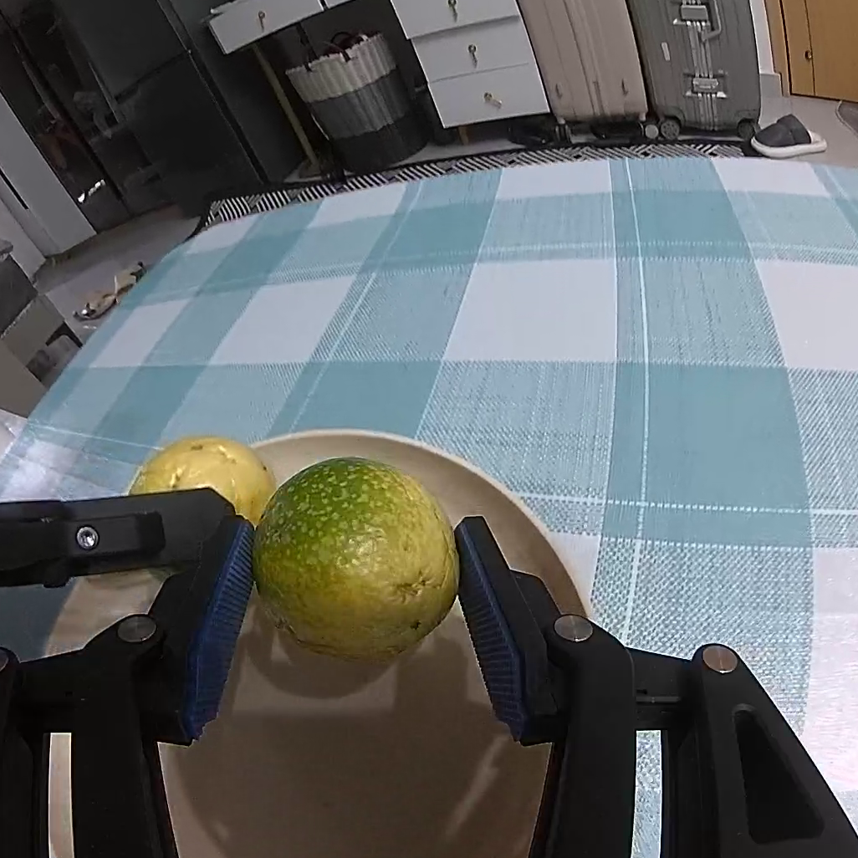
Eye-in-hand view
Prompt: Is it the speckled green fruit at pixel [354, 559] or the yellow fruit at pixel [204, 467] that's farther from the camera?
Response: yellow fruit

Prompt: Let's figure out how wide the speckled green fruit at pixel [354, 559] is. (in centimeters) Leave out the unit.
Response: 4.5

